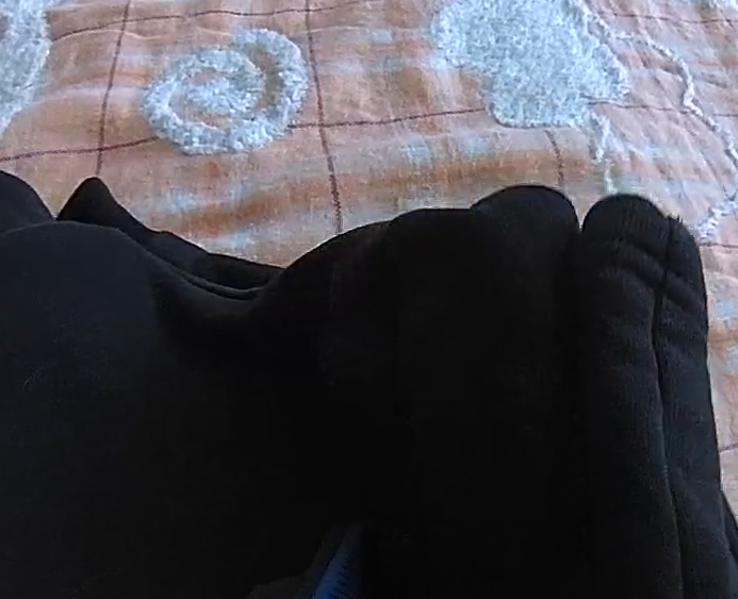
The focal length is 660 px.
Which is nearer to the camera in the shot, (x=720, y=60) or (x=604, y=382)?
(x=604, y=382)

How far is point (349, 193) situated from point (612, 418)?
0.446ft

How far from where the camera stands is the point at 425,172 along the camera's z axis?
0.728ft

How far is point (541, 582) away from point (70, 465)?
0.095 metres

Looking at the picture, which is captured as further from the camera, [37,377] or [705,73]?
[705,73]

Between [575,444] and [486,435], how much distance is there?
15mm

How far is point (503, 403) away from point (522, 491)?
0.050ft

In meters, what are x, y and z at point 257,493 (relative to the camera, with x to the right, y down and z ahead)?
(-0.025, 0.040, 0.134)

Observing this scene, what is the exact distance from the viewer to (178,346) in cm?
14.4

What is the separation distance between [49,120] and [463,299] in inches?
7.20

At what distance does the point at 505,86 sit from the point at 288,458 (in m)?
0.181

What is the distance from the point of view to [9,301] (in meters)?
0.130

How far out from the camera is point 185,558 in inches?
5.02

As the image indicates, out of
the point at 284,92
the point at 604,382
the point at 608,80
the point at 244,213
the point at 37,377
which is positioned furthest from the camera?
the point at 608,80

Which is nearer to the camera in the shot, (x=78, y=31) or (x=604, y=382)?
(x=604, y=382)

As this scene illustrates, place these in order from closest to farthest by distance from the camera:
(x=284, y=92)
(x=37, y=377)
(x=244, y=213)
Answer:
(x=37, y=377), (x=244, y=213), (x=284, y=92)

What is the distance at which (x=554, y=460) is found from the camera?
0.326 ft

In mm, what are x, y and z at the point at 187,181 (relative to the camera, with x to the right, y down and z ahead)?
(-61, -39, 210)

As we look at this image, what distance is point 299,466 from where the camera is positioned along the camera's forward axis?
136 millimetres

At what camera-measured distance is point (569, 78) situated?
0.262m

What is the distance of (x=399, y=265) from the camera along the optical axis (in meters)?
0.129

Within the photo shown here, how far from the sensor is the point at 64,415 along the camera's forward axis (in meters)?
0.127

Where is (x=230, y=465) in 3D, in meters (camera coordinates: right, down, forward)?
(-0.031, 0.034, 0.135)
